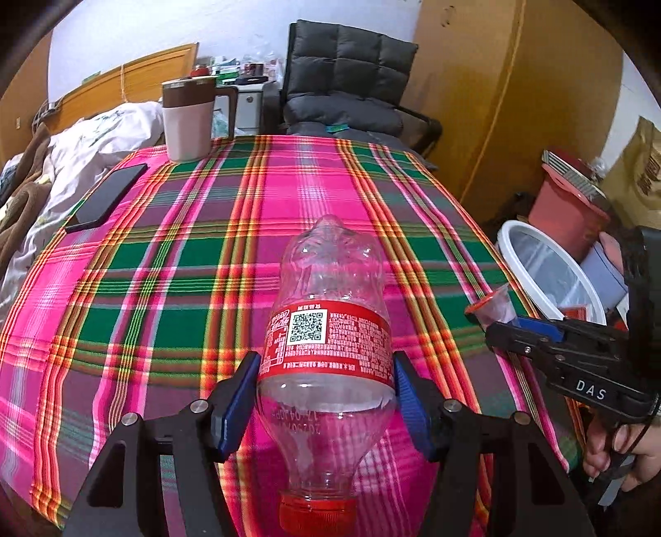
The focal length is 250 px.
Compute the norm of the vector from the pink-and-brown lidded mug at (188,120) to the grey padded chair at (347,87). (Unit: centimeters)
65.7 cm
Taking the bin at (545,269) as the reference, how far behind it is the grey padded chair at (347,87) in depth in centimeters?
31.3 cm
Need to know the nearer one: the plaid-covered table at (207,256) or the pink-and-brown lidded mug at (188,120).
The plaid-covered table
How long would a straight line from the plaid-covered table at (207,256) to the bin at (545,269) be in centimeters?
53.4 cm
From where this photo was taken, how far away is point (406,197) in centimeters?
30.6 cm
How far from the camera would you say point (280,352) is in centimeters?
9.4 cm
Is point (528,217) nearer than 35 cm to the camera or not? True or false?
False
